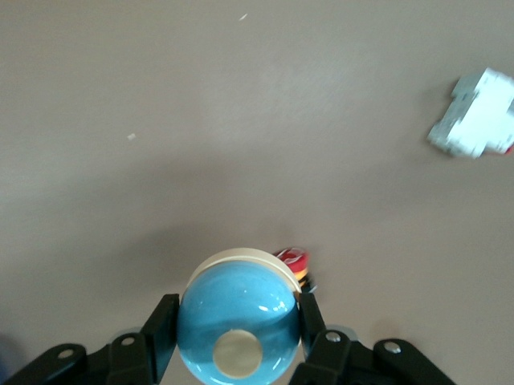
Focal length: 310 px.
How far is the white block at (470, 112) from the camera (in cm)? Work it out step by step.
Actual span: about 8.6 cm
Edges: (470, 74), (470, 157)
Span in the image = 157 - 74 = 83 px
Depth = focal length * actual span / span in the image = 310 * 8.6 / 83 = 32.1 cm
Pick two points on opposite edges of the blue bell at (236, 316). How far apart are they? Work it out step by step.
Actual span: about 5.2 cm
Edges: (178, 316), (298, 316)
Span in the image = 298 - 178 = 120 px
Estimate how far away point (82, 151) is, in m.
0.324
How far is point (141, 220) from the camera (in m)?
0.341
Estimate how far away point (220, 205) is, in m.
0.344
